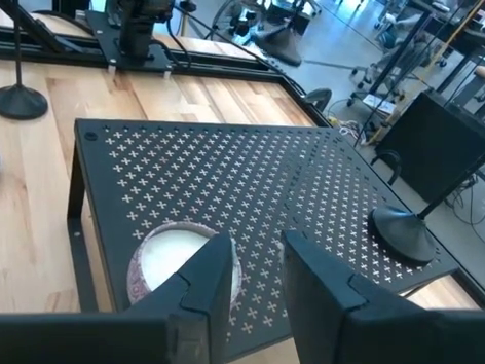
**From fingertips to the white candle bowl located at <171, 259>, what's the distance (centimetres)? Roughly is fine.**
9 cm

